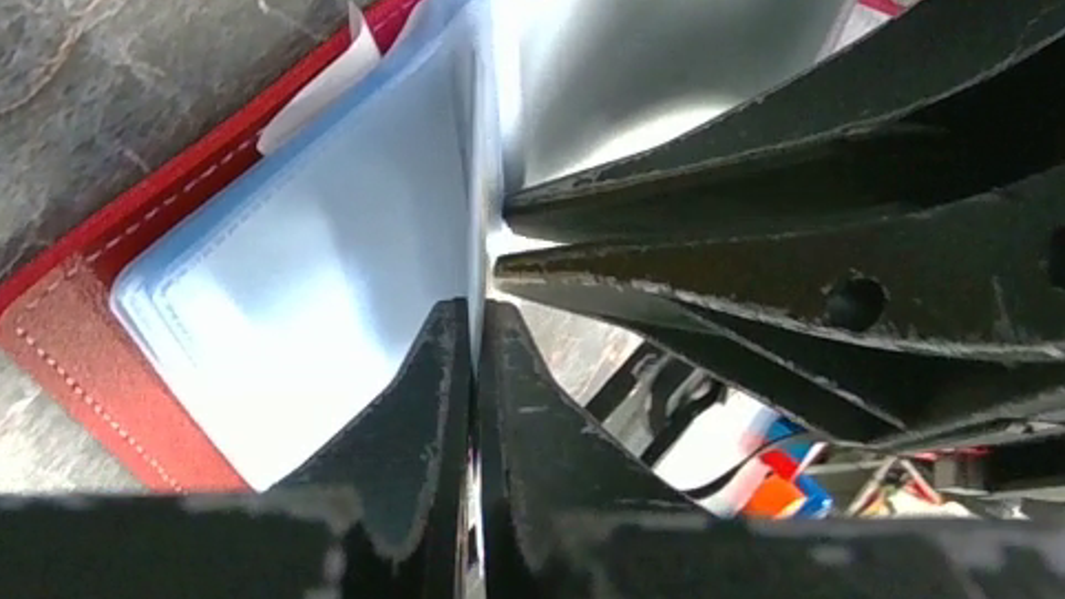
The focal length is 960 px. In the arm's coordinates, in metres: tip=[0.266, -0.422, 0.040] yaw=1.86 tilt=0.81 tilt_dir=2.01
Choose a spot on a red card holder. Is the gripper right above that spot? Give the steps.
Red card holder: at (54, 326)
Spot straight below the gripper: (384, 245)
Error right in the image ≈ -0.049 m
Error up in the image ≈ 0.020 m (measured in the arm's xy plane; from this camera angle, the point appears below the landing spot)
Image right, in the arm's axes = (cos(yaw), sin(yaw)) = (cos(1.86), sin(1.86)) = (-0.285, 0.958)
Image up, in the arm's axes = (-sin(yaw), cos(yaw)) = (-0.958, -0.285)
Move = error right · image right + error up · image up = -0.049 · (-0.285, 0.958) + 0.020 · (-0.958, -0.285) = (-0.005, -0.053) m
Goal = tip + move = (0.266, -0.422) + (-0.005, -0.053) = (0.261, -0.475) m
Distance to move = √((-0.005)² + (-0.053)²) = 0.053 m
Lined up (within 0.02 m)? 0.053 ≥ 0.02, so no
